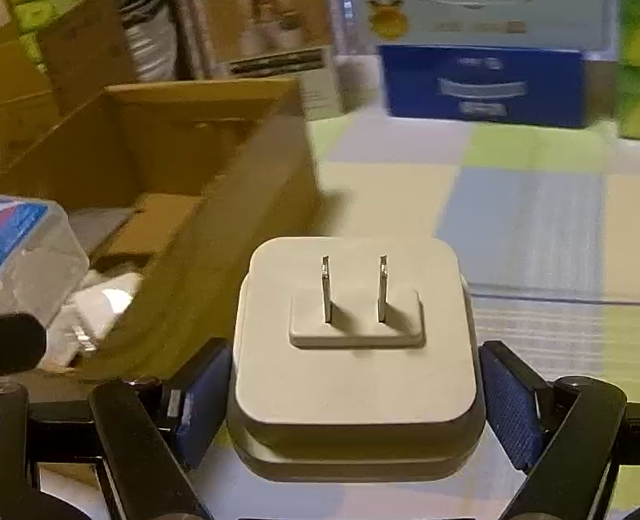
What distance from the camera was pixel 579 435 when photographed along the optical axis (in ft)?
0.256

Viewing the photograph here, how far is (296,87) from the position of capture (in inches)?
19.85

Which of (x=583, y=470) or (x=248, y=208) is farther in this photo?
(x=248, y=208)

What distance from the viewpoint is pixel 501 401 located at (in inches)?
4.54

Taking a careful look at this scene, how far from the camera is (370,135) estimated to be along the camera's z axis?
675 mm

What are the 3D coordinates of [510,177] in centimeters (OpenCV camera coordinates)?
(18.4, -7.8, 56.8)

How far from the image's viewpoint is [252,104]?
53.1cm

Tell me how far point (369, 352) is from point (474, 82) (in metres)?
0.567

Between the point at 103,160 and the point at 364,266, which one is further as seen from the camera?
the point at 103,160

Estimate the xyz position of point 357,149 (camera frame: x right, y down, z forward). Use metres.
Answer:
(0.041, -0.120, 0.658)

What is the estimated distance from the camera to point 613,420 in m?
0.081

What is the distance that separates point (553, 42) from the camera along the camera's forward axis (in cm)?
56.6

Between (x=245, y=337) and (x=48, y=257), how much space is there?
98mm

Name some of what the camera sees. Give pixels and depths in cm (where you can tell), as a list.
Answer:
- white plug adapter (354,344): 12.8 cm
- small white carton (272,33): 65.0 cm
- cardboard box (211,172)

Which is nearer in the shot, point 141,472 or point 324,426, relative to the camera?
point 141,472

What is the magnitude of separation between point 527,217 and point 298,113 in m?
0.221

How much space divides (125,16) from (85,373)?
4.753 ft

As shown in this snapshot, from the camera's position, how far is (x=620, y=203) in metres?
0.507
